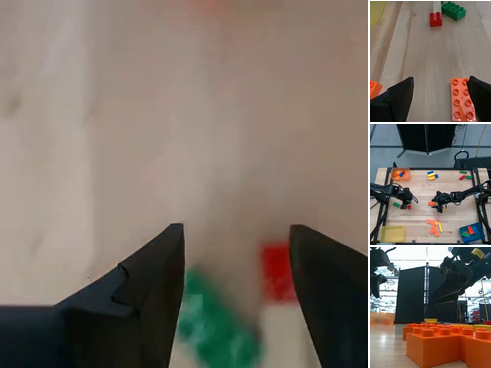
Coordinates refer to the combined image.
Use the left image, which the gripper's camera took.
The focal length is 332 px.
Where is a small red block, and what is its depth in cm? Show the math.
Position in the image: (277, 275)
Edge pixels: (276, 243), (280, 302)
Span in pixels = sqrt((280 - 276)**2 + (302 - 243)**2) = 59 px
Real span ~ 3.2 cm
Distance = focal length * real span / span in pixels = 332 * 3.2 / 59 = 18.0 cm
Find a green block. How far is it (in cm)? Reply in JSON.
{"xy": [208, 322], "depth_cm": 18.1}
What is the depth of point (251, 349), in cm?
18.2
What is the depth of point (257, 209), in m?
0.202
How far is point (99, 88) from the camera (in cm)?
20.9
